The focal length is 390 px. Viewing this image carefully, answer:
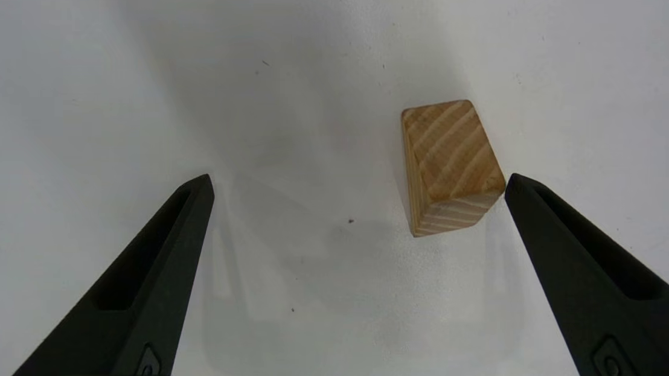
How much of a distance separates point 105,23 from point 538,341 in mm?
210

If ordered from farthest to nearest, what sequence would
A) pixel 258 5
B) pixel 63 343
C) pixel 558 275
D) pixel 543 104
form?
pixel 543 104 > pixel 258 5 > pixel 558 275 > pixel 63 343

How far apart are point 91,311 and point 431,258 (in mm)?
118

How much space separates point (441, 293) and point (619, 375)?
0.087 meters

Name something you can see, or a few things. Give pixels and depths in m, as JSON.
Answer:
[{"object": "wedge", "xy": [450, 165], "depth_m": 0.124}]

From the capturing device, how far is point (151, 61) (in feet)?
0.396

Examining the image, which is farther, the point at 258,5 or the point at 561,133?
the point at 561,133

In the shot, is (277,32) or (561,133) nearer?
(277,32)

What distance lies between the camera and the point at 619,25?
13.5 centimetres

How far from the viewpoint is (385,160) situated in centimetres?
14.0

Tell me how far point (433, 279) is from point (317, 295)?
0.157 feet

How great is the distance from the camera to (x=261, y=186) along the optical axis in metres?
0.137

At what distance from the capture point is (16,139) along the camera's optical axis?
4.82 inches

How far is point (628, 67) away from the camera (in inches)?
5.52

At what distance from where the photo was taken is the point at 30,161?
0.410 ft

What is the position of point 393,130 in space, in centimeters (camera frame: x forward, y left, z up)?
(13.6, -2.1, 2.0)

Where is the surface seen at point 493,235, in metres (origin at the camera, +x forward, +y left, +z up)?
(0.155, -0.064, -0.019)

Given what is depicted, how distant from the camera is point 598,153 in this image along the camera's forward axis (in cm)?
14.9
